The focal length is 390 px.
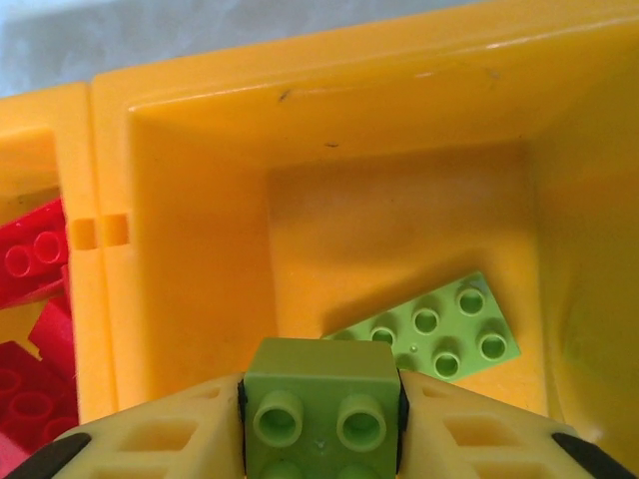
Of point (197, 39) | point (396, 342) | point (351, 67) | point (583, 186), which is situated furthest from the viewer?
point (197, 39)

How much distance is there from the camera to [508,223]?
138 mm

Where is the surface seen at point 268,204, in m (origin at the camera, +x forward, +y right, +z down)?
(0.158, -0.021, -0.016)

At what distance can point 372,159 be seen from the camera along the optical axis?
14.8cm

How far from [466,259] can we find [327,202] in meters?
0.06

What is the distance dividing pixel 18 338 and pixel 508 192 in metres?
0.22

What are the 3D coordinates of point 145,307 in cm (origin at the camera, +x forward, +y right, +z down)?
(8.9, -4.0, 1.5)

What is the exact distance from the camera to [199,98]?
83mm

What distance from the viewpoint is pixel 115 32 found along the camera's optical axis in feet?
0.57

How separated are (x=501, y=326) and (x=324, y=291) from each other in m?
0.06

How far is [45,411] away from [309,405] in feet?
0.37

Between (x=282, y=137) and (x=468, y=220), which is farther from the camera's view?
(x=468, y=220)

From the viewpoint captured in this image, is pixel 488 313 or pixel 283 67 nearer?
pixel 283 67

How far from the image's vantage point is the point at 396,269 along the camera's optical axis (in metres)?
0.15

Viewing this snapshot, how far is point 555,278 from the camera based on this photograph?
12.4cm

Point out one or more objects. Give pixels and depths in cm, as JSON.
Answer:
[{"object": "lime flat brick", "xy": [429, 329], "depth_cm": 13.8}, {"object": "lime square brick", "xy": [321, 398], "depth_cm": 7.7}]

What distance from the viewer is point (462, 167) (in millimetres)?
141

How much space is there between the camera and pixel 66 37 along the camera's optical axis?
0.18 meters
